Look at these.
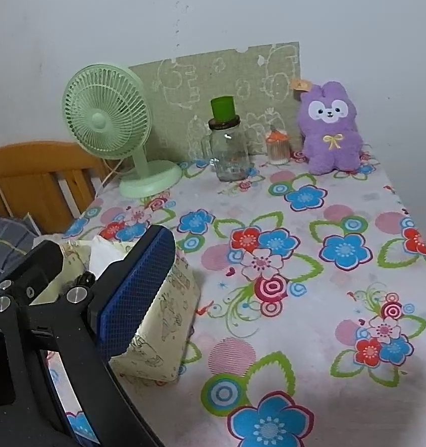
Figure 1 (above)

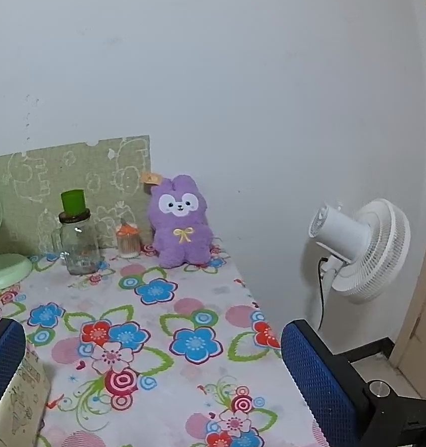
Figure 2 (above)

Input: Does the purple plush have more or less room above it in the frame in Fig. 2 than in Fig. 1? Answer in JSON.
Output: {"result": "more"}
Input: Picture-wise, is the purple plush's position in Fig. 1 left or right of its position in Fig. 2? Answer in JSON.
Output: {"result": "right"}
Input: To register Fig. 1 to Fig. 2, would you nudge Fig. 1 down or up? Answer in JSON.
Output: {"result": "down"}
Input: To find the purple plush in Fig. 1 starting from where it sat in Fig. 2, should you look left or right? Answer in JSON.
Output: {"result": "right"}
